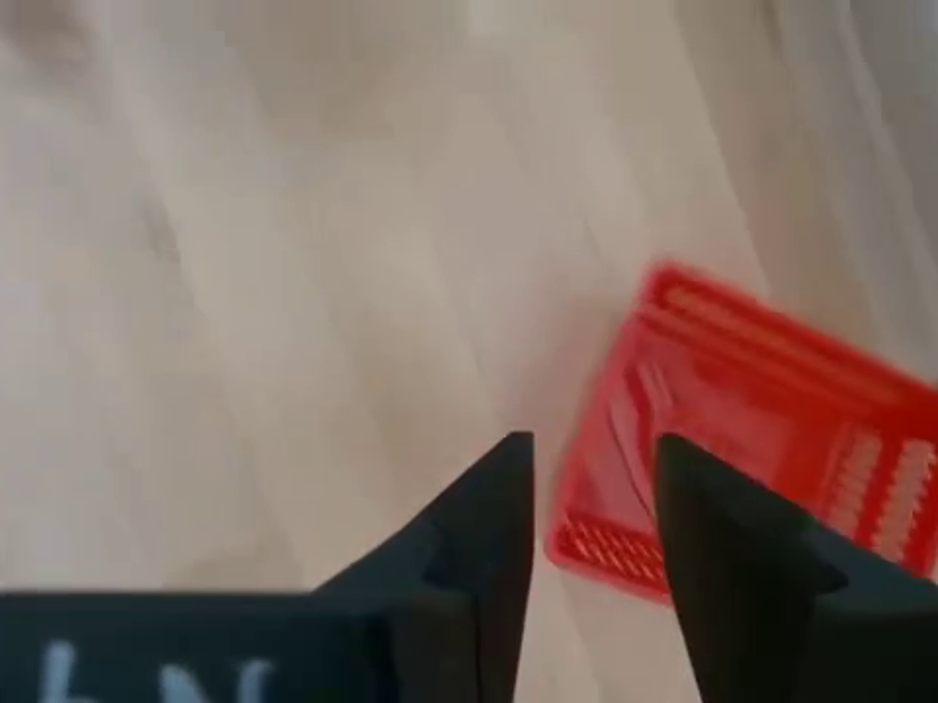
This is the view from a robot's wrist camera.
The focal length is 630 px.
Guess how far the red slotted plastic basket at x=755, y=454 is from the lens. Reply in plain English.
The depth is 29.1 centimeters.

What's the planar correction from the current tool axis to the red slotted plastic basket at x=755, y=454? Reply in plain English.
Shift 9.1 centimeters right and 9.2 centimeters down.

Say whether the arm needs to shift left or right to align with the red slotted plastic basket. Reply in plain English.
My answer: right.

